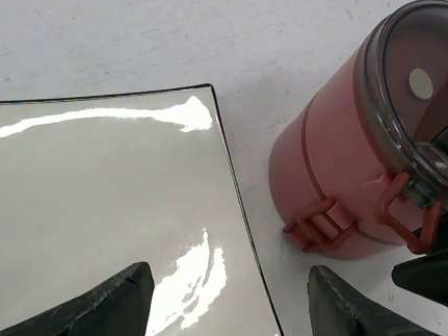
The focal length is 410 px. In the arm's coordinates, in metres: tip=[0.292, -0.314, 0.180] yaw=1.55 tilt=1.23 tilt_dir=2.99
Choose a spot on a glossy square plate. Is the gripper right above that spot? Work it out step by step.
Glossy square plate: pixel (46, 195)
Spot straight below the gripper: (156, 316)
Error right in the picture ≈ -0.086 m
Error up in the picture ≈ 0.082 m
Picture right, in the arm's axes = (cos(yaw), sin(yaw)) = (cos(1.55), sin(1.55)) = (0.021, 1.000)
Picture up, in the arm's axes = (-sin(yaw), cos(yaw)) = (-1.000, 0.021)
Move = error right × picture right + error up × picture up = -0.086 × (0.021, 1.000) + 0.082 × (-1.000, 0.021) = (-0.084, -0.084) m
Goal = tip + move = (0.292, -0.314) + (-0.084, -0.084) = (0.208, -0.398) m
Length of the move = √((-0.084)² + (-0.084)²) = 0.119 m
Lined up (within 0.02 m)? 0.119 ≥ 0.02, so no
